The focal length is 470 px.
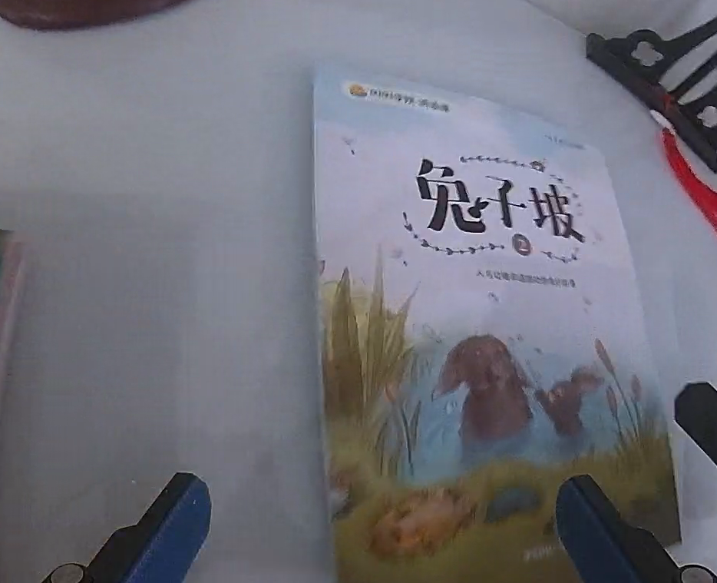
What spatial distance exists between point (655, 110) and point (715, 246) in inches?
4.65

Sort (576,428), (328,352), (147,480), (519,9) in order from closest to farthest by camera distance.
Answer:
(147,480)
(328,352)
(576,428)
(519,9)

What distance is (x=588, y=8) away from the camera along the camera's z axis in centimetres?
29.9

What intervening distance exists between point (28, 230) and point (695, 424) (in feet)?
0.785

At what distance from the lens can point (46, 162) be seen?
14.4 centimetres

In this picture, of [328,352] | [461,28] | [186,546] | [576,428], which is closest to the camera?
[186,546]

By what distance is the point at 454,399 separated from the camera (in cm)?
15.7

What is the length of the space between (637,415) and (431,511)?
4.64 inches

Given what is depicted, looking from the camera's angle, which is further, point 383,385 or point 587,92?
point 587,92

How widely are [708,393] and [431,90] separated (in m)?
0.180

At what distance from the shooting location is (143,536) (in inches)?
2.99

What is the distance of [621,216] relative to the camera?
236 millimetres

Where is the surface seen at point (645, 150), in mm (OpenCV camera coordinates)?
(198, -106, 278)

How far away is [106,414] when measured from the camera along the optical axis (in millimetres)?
122

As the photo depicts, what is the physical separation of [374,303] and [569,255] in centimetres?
10.6

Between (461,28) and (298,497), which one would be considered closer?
(298,497)

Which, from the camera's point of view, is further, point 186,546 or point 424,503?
point 424,503

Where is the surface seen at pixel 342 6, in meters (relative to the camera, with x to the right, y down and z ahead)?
(-0.010, -0.158, 0.226)

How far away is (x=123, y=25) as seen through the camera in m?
0.178

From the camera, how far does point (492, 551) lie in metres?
0.135

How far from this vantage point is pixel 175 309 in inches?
5.56

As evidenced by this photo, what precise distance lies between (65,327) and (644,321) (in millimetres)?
253

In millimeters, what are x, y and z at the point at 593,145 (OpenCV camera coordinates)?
(140, -92, 252)
